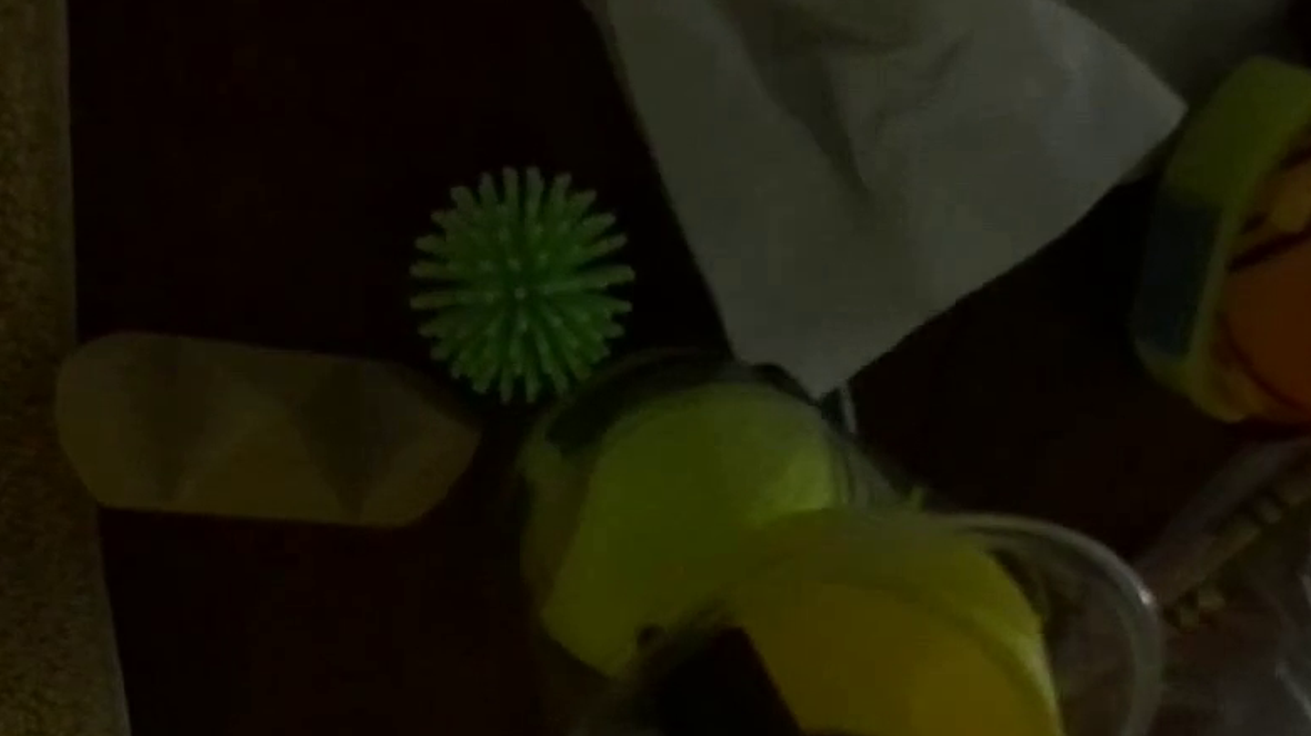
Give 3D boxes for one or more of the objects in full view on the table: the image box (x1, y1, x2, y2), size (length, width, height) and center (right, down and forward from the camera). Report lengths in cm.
beige plastic piece: [55, 332, 478, 526], [7.4, 2.8, 1.7], [-7.0, 1.0, 21.9] cm

